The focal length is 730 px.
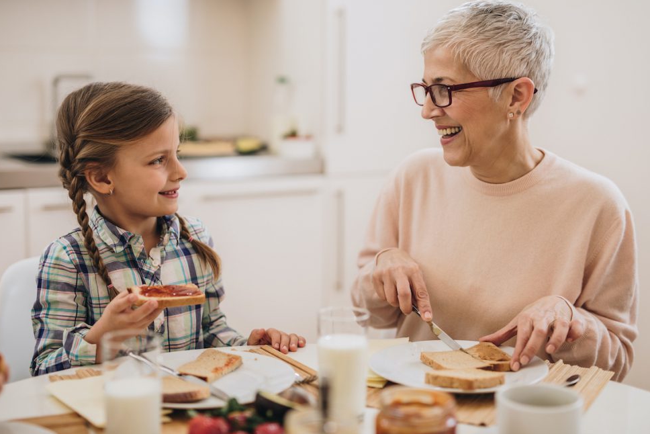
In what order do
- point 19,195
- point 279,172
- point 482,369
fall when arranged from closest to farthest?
point 482,369 < point 19,195 < point 279,172

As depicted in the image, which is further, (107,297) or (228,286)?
(228,286)

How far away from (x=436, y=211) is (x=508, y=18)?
0.46 metres

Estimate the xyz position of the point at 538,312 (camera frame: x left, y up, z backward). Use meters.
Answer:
(-0.38, -0.17, -1.31)

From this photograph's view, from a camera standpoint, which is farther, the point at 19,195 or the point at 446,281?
the point at 19,195

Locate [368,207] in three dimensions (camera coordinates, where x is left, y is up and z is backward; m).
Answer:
(-0.18, 0.04, -3.07)

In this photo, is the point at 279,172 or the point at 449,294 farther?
the point at 279,172

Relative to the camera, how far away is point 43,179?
2.52 m

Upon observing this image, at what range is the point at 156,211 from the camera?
4.94 feet

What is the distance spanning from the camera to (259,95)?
3.39 metres

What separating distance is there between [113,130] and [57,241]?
0.81 feet

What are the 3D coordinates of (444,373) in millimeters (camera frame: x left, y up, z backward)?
(-185, -243, -1136)

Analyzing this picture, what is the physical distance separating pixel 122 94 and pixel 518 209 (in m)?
0.88

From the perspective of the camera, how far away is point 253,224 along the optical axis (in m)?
2.87

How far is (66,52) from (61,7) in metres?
0.18

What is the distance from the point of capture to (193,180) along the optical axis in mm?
2741

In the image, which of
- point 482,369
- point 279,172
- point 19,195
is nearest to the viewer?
point 482,369

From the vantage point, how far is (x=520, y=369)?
121 centimetres

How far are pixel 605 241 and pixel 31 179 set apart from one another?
187 centimetres

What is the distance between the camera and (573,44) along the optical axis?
2.70m

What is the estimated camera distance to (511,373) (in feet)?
3.92

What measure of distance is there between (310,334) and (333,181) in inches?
25.2

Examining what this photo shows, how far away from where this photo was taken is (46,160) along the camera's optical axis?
294 cm
